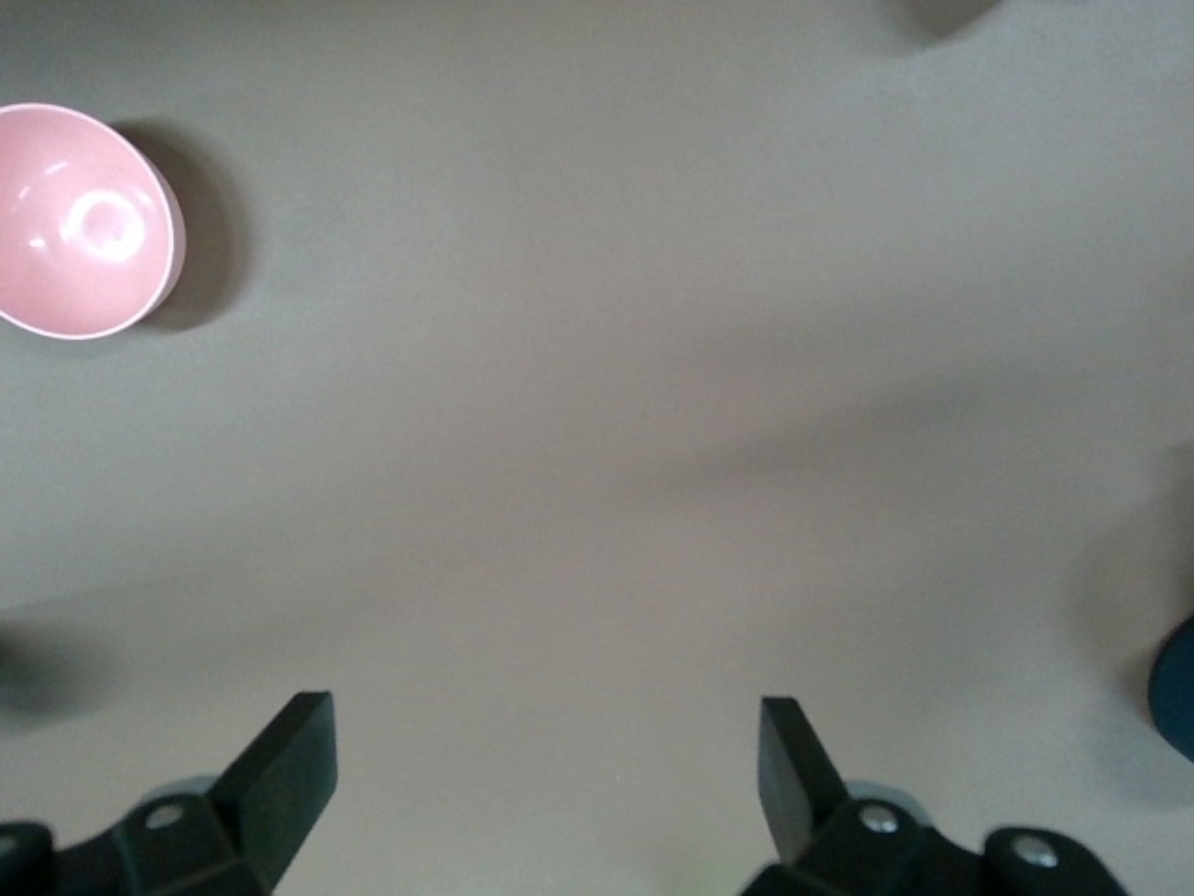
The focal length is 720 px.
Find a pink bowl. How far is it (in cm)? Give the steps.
Position in the image: (83, 219)
Edge pixels: (92, 118), (92, 336)
Apparent span = 336 - 118 = 218 px
Physical span ≈ 13.4 cm
Depth = focal length × physical span / apparent span = 720 × 13.4 / 218 = 44.3 cm
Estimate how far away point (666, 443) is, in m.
0.541
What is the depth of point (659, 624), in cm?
57.7
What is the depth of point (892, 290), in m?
0.523
